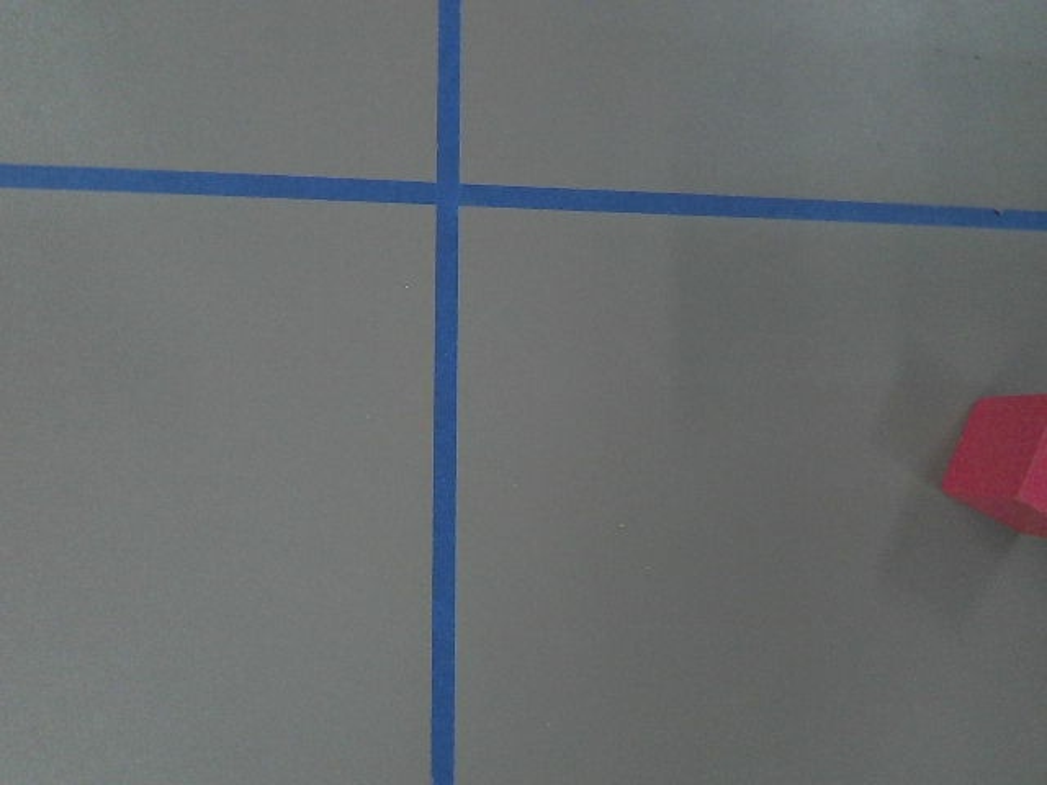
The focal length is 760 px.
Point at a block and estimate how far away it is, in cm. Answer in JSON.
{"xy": [998, 466], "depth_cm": 33.6}
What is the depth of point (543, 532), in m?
0.343
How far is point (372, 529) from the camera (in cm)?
33.4
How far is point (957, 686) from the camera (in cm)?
36.5
